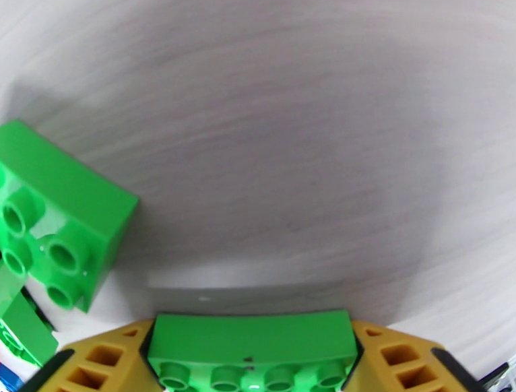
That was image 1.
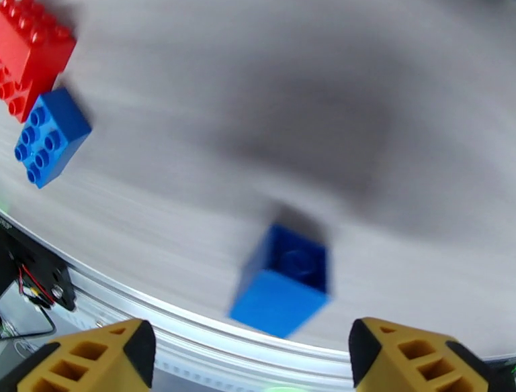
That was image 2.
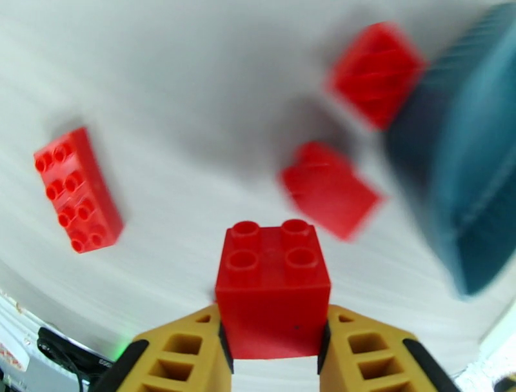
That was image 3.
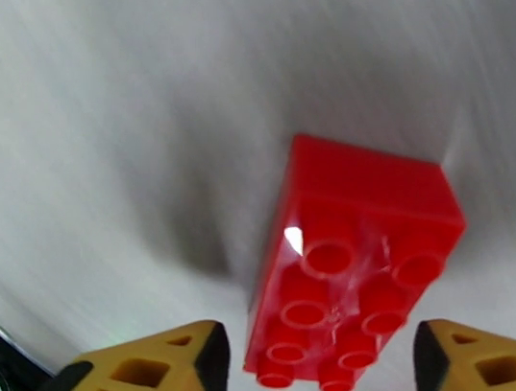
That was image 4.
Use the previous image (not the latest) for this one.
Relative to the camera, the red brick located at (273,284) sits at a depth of 0.07m.
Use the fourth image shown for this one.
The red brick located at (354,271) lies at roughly 0.07m from the camera.
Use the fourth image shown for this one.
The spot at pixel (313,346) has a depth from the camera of 0.09m.
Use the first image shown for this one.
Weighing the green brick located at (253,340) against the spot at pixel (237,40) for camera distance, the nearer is the spot at pixel (237,40).
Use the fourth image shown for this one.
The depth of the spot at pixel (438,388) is 0.07m.
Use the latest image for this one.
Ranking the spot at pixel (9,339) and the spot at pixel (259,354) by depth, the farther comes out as the spot at pixel (9,339).
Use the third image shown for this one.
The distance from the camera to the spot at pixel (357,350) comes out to 0.07m.
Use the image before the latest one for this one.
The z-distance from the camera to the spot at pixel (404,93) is 0.12m.
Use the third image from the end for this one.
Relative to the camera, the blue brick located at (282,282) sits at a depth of 0.10m.
